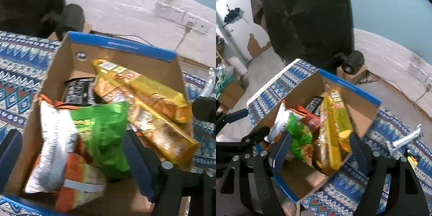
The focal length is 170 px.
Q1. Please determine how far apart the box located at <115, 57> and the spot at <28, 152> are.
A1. 24.2 cm

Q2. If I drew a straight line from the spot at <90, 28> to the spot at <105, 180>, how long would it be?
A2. 84.9 cm

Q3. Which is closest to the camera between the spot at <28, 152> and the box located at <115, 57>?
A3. the spot at <28, 152>

